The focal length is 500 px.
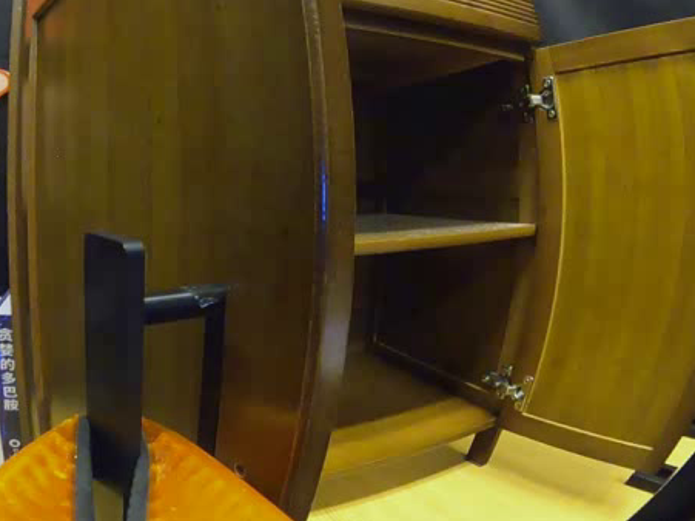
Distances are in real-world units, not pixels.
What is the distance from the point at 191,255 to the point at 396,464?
62.0cm

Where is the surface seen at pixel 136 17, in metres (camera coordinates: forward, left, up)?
(0.173, 0.083, 0.119)

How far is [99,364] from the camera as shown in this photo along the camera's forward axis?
11.6 cm

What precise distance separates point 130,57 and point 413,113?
2.041ft

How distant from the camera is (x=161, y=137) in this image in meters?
0.172

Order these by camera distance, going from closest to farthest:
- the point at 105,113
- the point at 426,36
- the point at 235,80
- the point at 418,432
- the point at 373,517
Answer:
the point at 235,80 < the point at 105,113 < the point at 426,36 < the point at 373,517 < the point at 418,432

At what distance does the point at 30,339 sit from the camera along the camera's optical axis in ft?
1.028

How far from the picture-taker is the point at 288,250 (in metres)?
0.132

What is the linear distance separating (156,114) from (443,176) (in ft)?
1.942

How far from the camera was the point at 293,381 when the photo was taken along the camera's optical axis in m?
0.133

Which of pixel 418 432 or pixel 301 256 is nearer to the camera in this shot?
pixel 301 256

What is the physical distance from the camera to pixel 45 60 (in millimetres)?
260

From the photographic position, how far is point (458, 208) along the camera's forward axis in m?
0.697

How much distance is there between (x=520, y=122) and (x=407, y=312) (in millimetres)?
395

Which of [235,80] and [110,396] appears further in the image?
[235,80]

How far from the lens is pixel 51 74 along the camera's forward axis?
254 millimetres

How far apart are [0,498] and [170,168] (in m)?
0.138

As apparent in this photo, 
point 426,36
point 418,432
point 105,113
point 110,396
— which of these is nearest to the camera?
point 110,396

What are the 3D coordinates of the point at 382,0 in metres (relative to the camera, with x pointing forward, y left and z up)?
(0.396, -0.055, 0.253)

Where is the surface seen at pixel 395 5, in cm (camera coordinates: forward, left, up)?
(40.3, -6.7, 25.1)

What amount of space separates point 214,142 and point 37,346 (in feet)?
0.889

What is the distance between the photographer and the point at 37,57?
26.9 cm

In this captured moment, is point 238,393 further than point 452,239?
No
